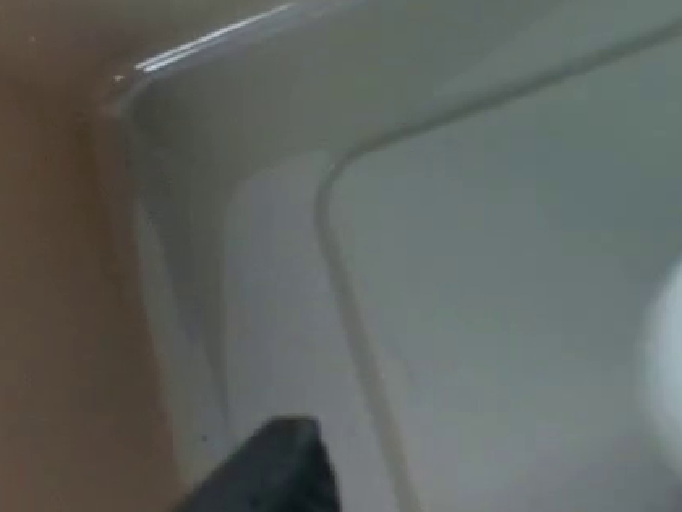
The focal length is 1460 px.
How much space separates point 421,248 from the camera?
0.248 metres

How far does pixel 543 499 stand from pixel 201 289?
0.069 m

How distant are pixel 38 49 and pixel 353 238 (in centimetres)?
6.0

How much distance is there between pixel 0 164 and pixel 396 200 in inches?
2.44

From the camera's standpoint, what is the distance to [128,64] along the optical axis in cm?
26.6

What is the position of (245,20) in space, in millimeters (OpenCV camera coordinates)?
(-17, -42, 265)

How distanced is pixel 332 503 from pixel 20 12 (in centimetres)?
14.7

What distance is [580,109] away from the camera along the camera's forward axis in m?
0.247

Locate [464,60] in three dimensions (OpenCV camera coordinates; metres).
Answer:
(0.021, -0.034, 0.256)

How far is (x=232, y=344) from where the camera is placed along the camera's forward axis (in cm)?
25.3

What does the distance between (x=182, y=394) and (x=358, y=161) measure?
48mm

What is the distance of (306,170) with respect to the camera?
10.18 inches

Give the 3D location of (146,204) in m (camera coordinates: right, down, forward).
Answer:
(-0.033, -0.009, 0.265)

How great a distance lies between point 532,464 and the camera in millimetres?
231

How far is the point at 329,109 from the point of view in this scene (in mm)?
261

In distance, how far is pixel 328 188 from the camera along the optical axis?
0.842ft

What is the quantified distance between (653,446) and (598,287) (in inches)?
1.09

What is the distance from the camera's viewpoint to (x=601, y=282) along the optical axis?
23.7 cm
